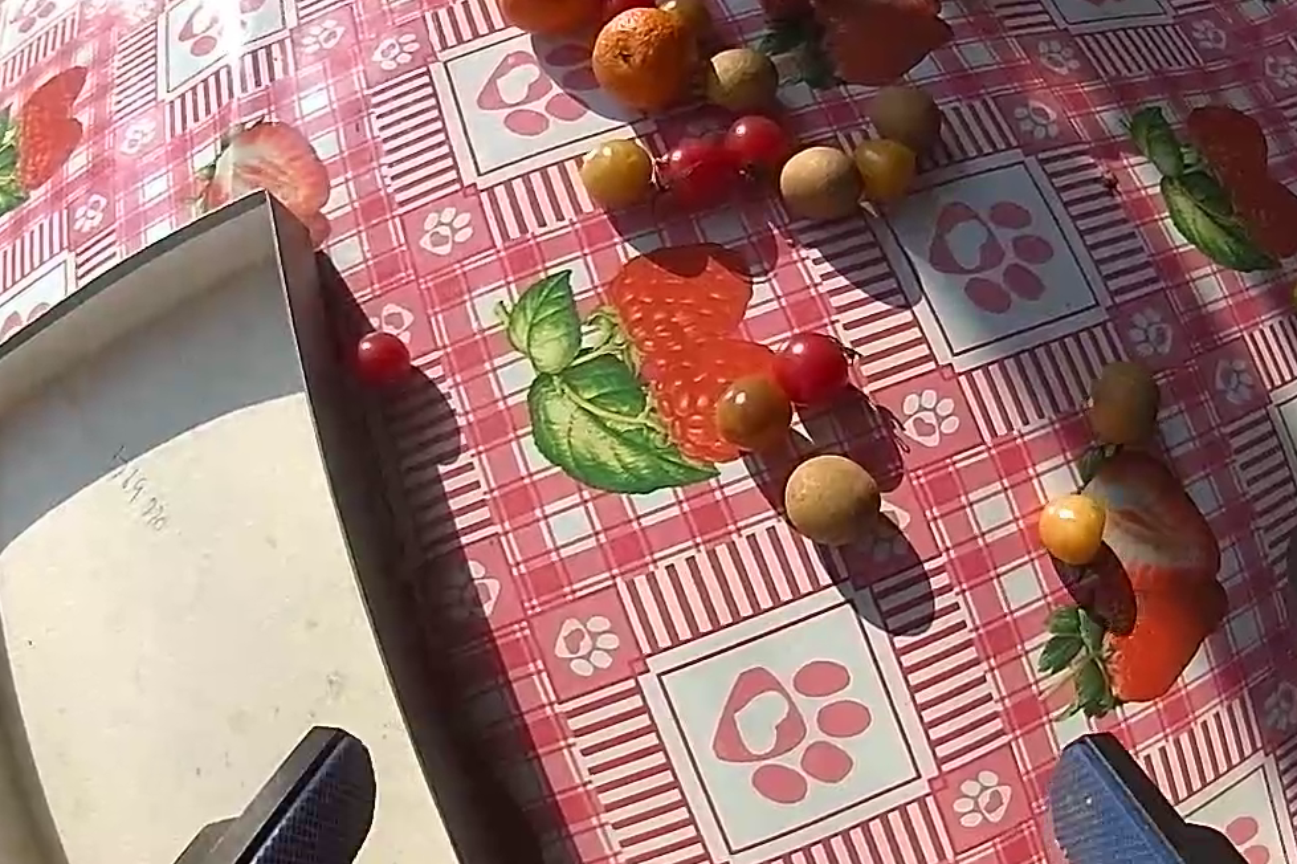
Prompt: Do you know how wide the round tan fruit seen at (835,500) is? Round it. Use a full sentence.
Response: To grasp the round tan fruit seen at (835,500), the gripper must open about 3 cm.

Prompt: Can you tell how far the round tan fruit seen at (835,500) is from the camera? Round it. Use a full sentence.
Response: The camera depth at the round tan fruit seen at (835,500) is 23 cm.

